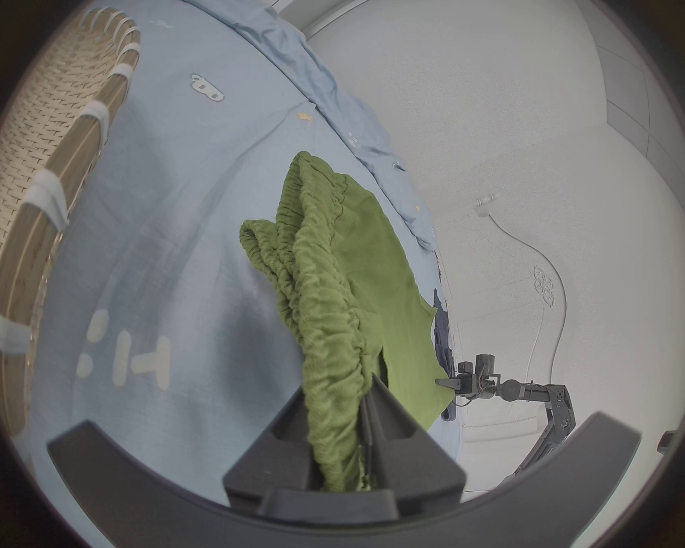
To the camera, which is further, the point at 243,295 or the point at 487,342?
the point at 487,342

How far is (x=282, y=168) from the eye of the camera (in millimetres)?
186

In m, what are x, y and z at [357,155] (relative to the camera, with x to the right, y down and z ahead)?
(0.040, -0.311, 0.430)

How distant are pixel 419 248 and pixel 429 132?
1.129m

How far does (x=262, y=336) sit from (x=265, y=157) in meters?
0.177

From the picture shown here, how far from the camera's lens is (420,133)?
3.833ft

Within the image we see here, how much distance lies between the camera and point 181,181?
0.093 m

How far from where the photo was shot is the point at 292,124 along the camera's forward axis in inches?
9.12

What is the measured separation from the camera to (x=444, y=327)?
67.3 centimetres

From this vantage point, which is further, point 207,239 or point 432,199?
point 432,199

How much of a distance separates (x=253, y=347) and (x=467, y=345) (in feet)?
3.337

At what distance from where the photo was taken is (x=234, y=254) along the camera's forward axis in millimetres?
119

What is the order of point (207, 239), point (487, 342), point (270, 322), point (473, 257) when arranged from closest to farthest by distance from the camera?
point (207, 239) < point (270, 322) < point (487, 342) < point (473, 257)

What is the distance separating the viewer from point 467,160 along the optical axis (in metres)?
1.275

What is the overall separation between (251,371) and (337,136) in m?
0.487

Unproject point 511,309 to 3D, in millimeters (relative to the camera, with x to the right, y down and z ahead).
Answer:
(842, 172, 713)

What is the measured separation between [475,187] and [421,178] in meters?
0.500

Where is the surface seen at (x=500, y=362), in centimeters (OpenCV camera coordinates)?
(74.1, 41.3, 65.0)

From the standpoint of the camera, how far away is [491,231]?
93.4 centimetres

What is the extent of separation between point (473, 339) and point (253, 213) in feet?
3.429

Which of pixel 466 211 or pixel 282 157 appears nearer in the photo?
pixel 282 157

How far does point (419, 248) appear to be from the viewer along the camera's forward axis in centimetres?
74.9

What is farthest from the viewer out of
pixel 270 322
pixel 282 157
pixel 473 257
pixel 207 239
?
pixel 473 257
